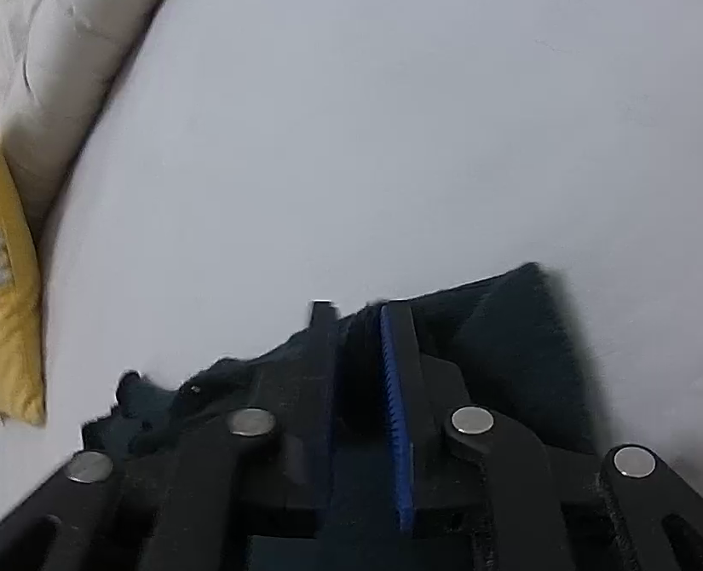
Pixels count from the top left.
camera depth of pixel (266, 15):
24 cm
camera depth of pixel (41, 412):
47 cm
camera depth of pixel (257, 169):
21 cm
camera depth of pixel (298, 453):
8 cm
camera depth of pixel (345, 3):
18 cm
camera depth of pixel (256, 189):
21 cm
